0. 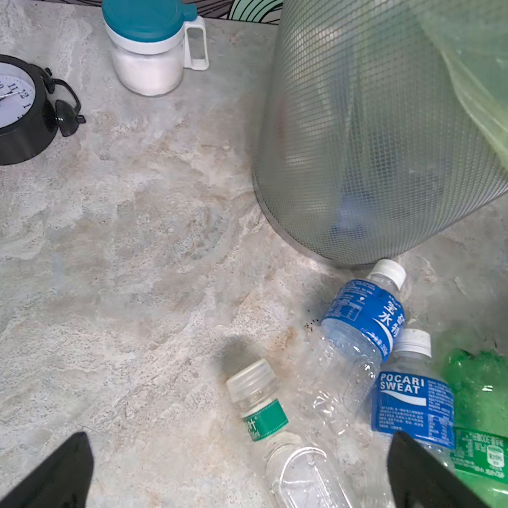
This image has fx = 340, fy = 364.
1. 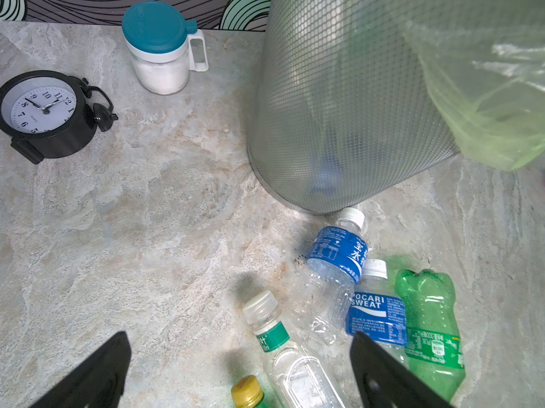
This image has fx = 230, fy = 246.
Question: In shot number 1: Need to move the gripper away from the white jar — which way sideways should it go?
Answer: Right.

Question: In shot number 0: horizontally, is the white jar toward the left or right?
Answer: Left.

